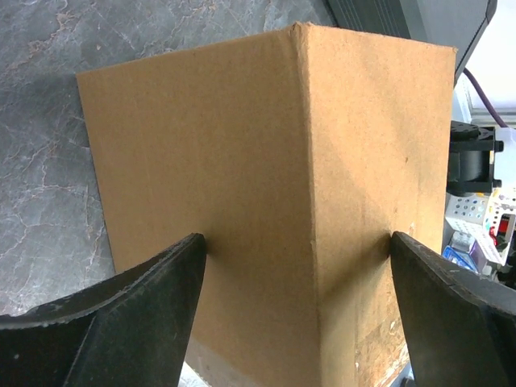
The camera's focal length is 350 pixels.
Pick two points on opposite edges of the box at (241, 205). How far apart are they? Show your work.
Physical size ≈ 20.8 cm
Opposite edges: (102, 205), (443, 205)
Size in pixels = 443 - 102 = 341 px
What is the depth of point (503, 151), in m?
0.399
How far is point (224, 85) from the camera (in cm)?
11.4
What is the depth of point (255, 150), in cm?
11.1
